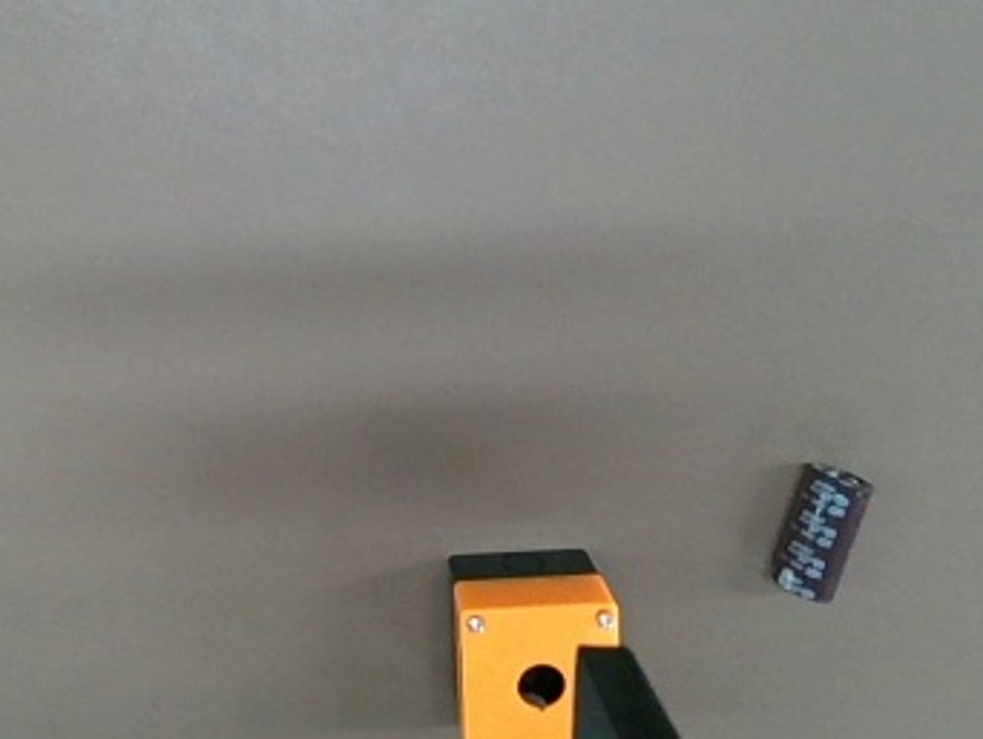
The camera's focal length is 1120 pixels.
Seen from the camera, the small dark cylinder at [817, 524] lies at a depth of 539 mm.
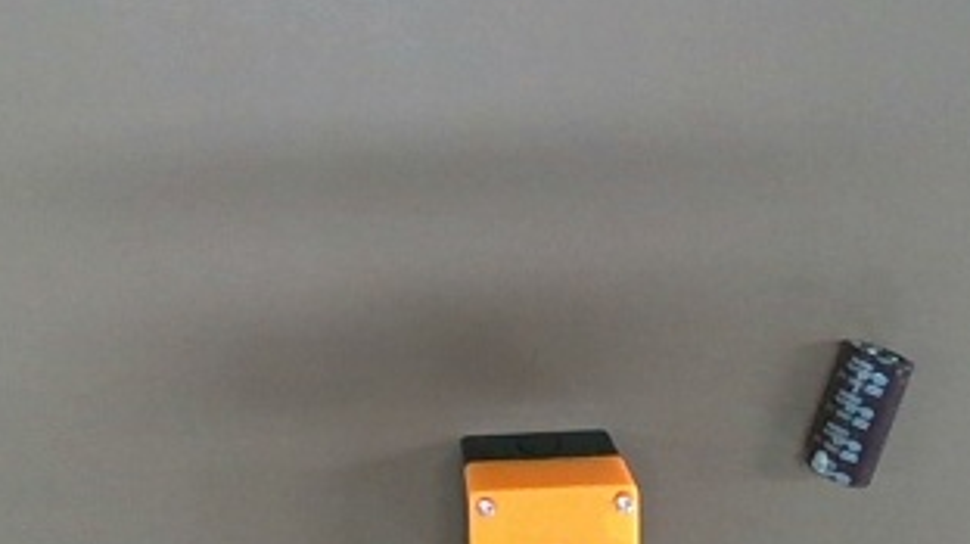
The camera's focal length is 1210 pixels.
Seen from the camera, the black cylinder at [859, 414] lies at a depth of 545 mm.
